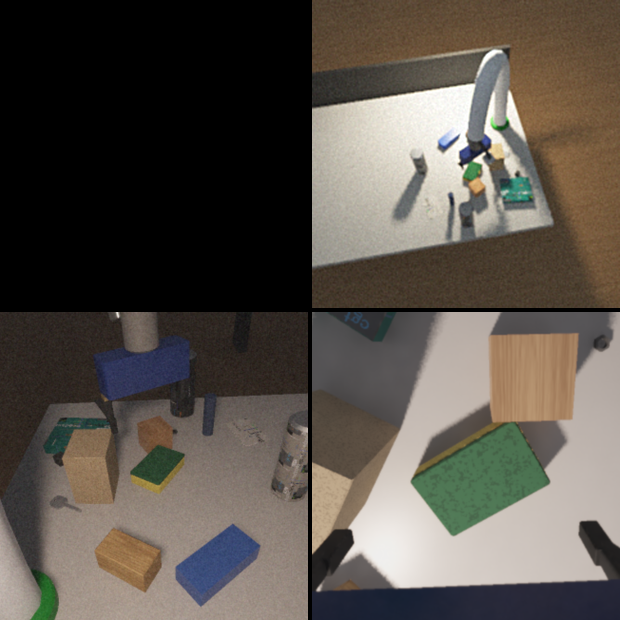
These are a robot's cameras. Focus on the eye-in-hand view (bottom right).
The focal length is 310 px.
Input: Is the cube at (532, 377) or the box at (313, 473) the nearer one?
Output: The box
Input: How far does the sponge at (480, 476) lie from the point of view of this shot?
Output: 8.7 inches
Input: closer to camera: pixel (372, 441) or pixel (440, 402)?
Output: Pixel (372, 441)
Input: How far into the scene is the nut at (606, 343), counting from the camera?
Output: 8.1 inches
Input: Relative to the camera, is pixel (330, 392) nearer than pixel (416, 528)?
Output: Yes
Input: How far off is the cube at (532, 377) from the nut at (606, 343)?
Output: 3.0 inches
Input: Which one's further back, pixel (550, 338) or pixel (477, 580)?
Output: Pixel (477, 580)
